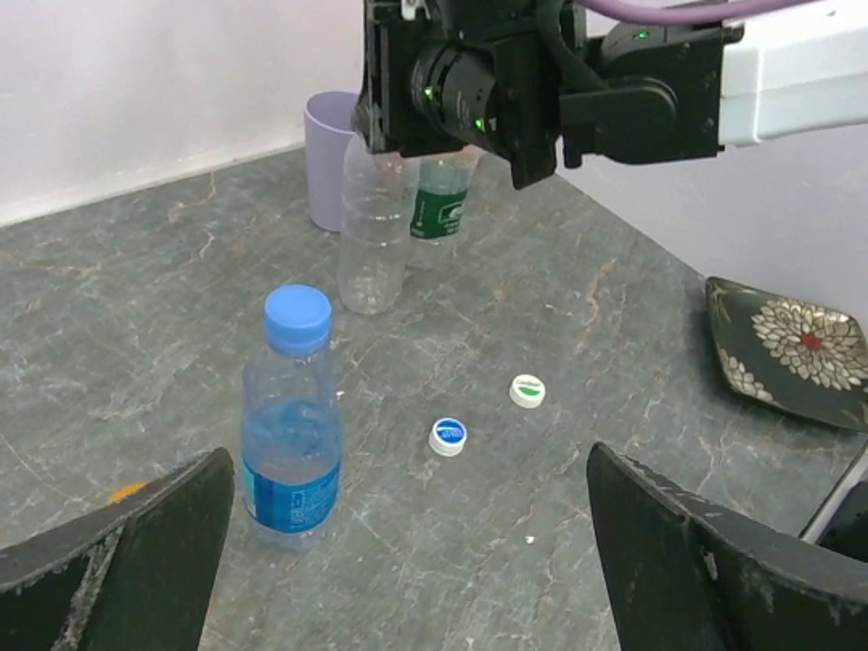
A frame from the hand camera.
The gap between the jaw tips and the bottle seen at (291, 431) is about 8.0 inches.
To center on the blue cap seen at (299, 311), the arm must translate left.
The approach depth from the fingertips to the blue cap seen at (299, 311) is about 5.5 inches.
